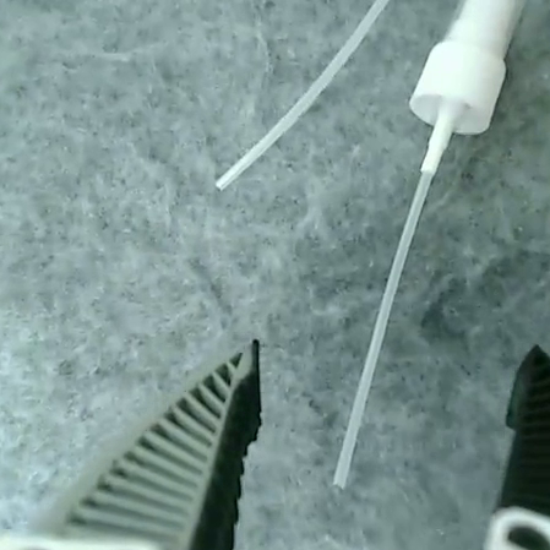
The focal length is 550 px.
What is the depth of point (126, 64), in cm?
16.3
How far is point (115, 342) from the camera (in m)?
0.162
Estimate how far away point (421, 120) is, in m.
0.157
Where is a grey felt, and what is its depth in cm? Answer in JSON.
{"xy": [96, 268], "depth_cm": 16.3}
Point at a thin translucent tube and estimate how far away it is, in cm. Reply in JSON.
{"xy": [357, 413], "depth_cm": 15.7}
